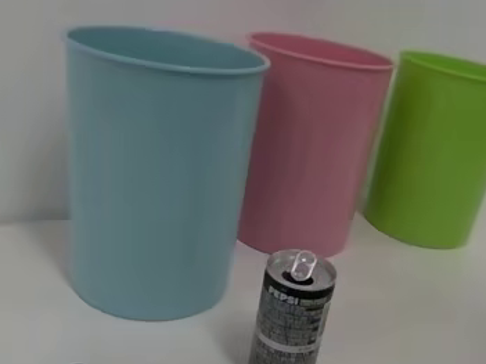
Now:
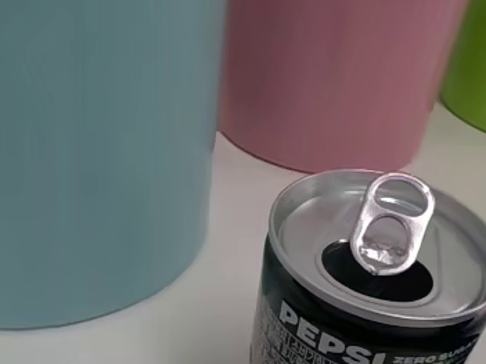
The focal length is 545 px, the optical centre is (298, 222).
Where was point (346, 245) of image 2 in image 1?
[289, 272]
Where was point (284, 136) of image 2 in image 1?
[271, 237]
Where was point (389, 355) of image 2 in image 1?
[299, 299]
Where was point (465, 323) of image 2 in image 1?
[320, 291]
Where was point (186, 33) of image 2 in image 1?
[234, 199]
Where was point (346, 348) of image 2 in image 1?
[287, 297]
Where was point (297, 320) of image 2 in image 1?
[274, 290]
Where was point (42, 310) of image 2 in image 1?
[164, 311]
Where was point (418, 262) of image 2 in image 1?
[310, 277]
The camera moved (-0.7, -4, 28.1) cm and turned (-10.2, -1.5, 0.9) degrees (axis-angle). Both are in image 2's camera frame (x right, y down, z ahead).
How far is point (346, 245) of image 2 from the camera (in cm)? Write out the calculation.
Match in image 1: (289, 272)
Lens distortion: small
Corrected for the turn = (289, 272) rotated by (10.2, 1.5, -0.9) degrees = (303, 175)
Parallax in y = 175 − 245 = -70 px
Pixels from centre = 175 − 222 = -47 px
Depth = (focal length × move down − pixels from centre × move ahead) / parallax = (545 × (-4) − (-47) × 28.1) / (-70) = (-2180 − (-1320.7)) / (-70) = -859.3 / (-70) = 12.3 cm
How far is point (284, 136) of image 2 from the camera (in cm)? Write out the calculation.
Match in image 1: (271, 237)
Lens distortion: small
Corrected for the turn = (271, 237) rotated by (10.2, 1.5, -0.9) degrees = (285, 140)
Parallax in y = 140 − 136 = 4 px, too small to triangulate
Depth by eye ≈ 33.1 cm
